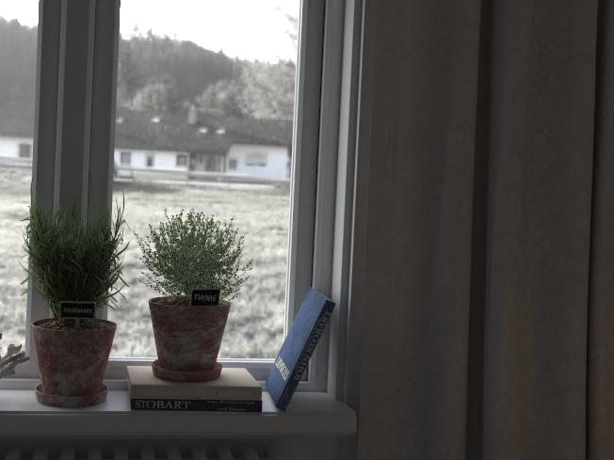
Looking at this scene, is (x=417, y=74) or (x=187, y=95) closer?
(x=417, y=74)

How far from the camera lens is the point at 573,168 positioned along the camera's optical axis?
61.9 inches

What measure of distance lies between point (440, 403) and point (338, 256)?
1.10 feet

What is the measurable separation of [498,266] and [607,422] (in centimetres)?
36

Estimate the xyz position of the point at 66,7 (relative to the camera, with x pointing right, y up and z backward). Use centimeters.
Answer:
(-46, 42, -155)

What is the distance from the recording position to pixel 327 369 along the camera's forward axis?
5.59ft

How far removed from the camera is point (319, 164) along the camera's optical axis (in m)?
1.68

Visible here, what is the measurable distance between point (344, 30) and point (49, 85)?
59 centimetres

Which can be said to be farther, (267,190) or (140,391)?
(267,190)

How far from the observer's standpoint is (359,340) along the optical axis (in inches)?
63.9

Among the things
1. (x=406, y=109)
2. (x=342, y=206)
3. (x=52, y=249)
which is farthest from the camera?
(x=342, y=206)

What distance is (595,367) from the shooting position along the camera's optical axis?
62.4 inches

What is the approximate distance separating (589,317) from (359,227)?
0.45 metres

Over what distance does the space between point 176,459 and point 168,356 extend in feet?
0.60

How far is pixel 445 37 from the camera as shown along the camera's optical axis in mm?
1536

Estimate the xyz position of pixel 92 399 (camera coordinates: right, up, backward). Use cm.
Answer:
(-38, -30, -148)

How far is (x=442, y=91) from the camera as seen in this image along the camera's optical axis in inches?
60.7

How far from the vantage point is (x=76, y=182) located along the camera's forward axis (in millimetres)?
1568

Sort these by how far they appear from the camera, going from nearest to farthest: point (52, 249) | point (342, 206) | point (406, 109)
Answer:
point (52, 249) < point (406, 109) < point (342, 206)

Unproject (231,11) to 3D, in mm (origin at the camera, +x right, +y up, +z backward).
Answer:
(-153, 441, -1670)

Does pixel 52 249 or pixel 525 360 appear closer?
pixel 52 249

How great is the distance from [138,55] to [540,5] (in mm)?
772

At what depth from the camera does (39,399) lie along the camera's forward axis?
1480mm
